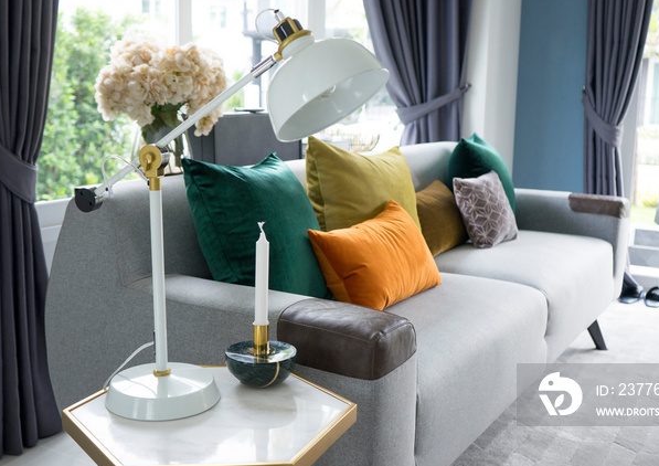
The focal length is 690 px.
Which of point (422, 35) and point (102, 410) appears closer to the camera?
point (102, 410)

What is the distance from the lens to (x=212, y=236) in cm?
188

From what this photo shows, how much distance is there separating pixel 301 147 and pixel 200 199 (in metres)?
1.10

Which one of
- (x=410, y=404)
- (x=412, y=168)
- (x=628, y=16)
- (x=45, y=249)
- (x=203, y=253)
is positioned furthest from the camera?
(x=628, y=16)

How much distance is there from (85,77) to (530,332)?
1858mm

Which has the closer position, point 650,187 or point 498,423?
point 498,423

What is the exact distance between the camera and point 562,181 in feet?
14.9

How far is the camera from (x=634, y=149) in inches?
169

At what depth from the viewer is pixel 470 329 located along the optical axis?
197cm

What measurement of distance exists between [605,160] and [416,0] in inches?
59.4

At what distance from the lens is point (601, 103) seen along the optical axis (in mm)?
4156

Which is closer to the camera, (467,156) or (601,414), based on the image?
(601,414)

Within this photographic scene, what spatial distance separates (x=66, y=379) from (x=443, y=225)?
1598 millimetres

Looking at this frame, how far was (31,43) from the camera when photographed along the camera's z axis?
7.12 ft

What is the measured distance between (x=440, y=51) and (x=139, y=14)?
6.86 ft

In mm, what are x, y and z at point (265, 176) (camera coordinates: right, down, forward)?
(-185, -164, 1985)

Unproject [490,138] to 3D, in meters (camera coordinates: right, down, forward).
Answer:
(1.04, -0.61, 4.40)

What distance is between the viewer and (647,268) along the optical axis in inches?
171

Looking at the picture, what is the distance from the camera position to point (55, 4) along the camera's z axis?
2217 mm

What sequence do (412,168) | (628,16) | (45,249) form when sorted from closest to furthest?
(45,249) < (412,168) < (628,16)

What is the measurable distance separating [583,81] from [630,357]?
2.00 meters

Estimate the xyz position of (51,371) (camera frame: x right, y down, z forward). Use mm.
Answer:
(-795, 396, 1990)

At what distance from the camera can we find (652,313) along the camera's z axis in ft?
12.6
